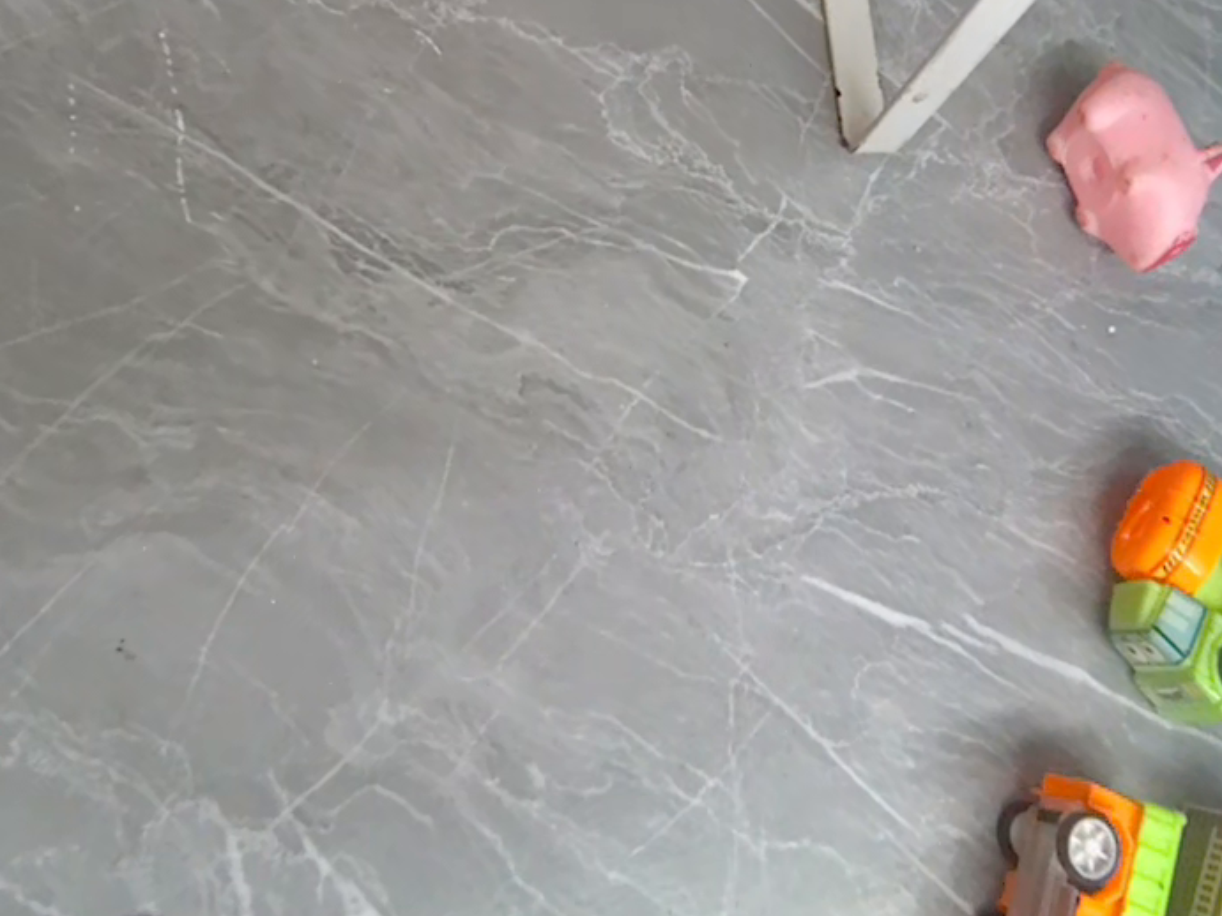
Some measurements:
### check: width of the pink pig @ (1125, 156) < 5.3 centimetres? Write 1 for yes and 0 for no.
1

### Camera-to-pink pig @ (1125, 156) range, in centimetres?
28.8 centimetres

